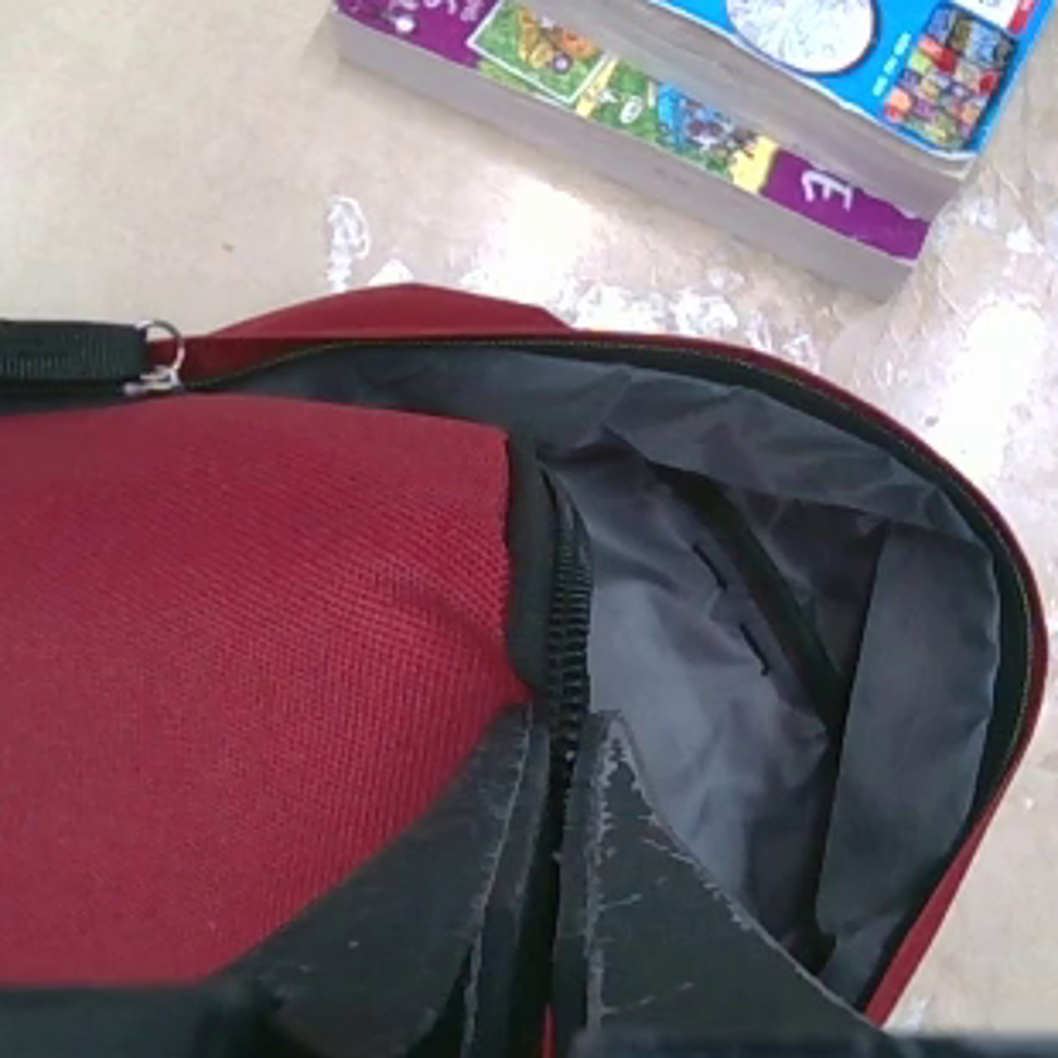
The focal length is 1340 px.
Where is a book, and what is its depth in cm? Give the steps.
Pixel: (424, 25)
Edges: (605, 170), (652, 80)
Size in the image = sqrt((652 - 605)**2 + (170 - 80)**2) = 102 px
True size ~ 3.2 cm
Distance = focal length * true size / size in the image = 1340 * 3.2 / 102 = 42.0 cm
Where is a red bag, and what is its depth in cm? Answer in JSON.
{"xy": [29, 663], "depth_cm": 17.9}
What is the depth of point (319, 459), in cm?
17.7
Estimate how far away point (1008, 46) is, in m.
0.406
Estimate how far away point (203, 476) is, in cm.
18.3
